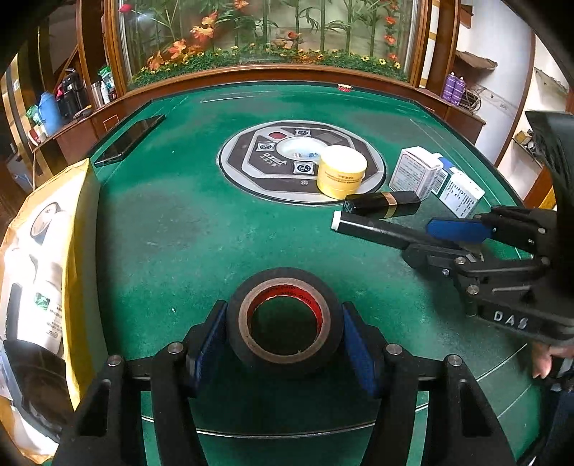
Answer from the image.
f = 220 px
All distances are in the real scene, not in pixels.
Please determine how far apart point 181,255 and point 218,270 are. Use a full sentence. The 3D distance between point 181,255 and point 218,270 comes to 1.3 inches.
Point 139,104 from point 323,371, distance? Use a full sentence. The vector from point 139,104 to point 323,371 has a length of 60.2 inches.
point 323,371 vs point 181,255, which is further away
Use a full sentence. Of the pair point 323,371 and point 181,255, the one farther out is point 181,255.
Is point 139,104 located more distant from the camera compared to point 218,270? Yes
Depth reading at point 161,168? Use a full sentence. The z-distance from the camera to point 161,168 is 8.8 inches.
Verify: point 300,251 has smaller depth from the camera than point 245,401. No
